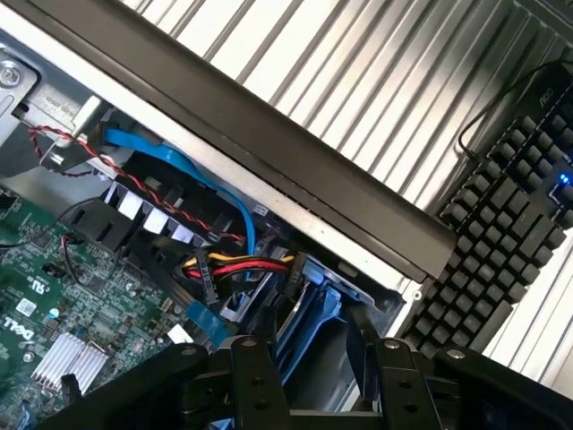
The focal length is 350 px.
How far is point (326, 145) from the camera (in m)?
0.190
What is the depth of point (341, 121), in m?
0.373
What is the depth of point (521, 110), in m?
0.367
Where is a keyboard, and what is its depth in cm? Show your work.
Pixel: (508, 214)
Endpoints: (461, 187), (552, 254)
Apparent size = sqrt((552 - 461)**2 + (254 - 187)**2) = 113 px
True size ~ 11.5 cm
Distance from the camera = focal length * true size / apparent size = 350 * 11.5 / 113 = 35.6 cm
